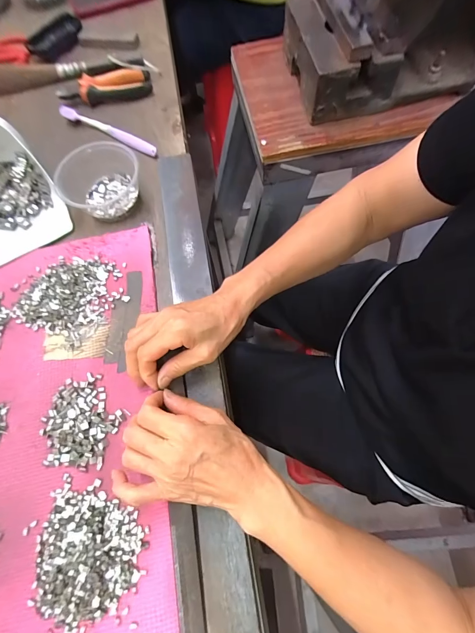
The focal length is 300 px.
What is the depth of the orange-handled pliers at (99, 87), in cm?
49.3
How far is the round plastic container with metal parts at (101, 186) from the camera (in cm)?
40.5
